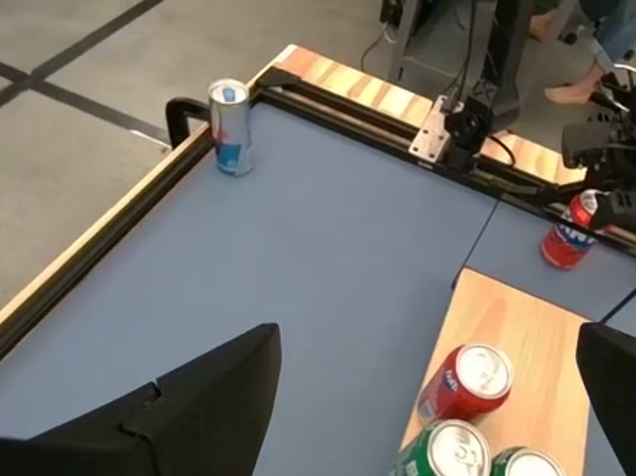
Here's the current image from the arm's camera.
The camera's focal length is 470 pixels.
If a horizontal line swept down the image from its top edge, which would it touch first, the red can @ (466, 388) or the slim blue can @ (228, 91)?
the slim blue can
Suppose the picture is spun 180°: on which side of the red can @ (466, 388) does the slim blue can @ (228, 91) land, left or right?
right
If the slim blue can @ (228, 91) and the red can @ (466, 388) swapped places, would the slim blue can @ (228, 91) end up farther right in the picture?
yes
Pulled directly away from the camera, would the slim blue can @ (228, 91) lead the way ahead of the red can @ (466, 388)?
yes
If a grasp were aimed at the exact centre of this view, on which side of the gripper would the green can @ (442, 468) be, left or right?
right
If the robot was trying to centre the green can @ (442, 468), did its aim overshoot to the right?
no
